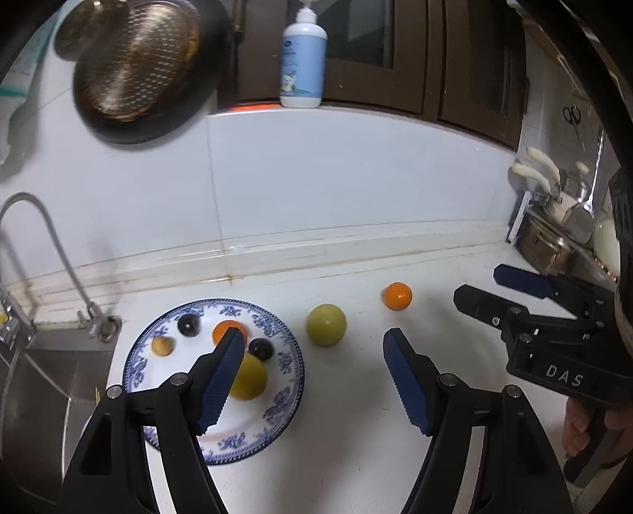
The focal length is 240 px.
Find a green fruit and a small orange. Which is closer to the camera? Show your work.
Green fruit: pixel (326, 325), depth ~ 26.4 cm
Small orange: pixel (397, 295), depth ~ 31.6 cm
Comparison: 26.4 < 31.6
Closer to the camera: green fruit
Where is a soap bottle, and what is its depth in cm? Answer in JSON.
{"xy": [303, 59], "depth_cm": 22.6}
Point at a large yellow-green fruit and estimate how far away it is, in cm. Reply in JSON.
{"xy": [250, 376], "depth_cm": 20.4}
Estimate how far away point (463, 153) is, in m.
0.358
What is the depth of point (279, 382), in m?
0.231
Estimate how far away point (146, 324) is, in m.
0.285
